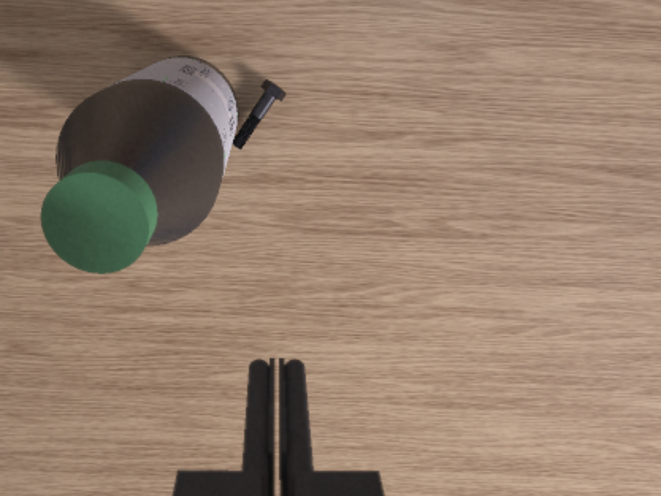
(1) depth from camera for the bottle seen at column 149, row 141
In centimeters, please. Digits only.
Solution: 17.7
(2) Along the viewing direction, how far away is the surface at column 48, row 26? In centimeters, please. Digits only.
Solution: 30.0
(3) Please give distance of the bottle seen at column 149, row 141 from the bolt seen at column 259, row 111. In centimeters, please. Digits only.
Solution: 15.1
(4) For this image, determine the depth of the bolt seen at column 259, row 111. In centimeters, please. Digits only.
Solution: 32.0
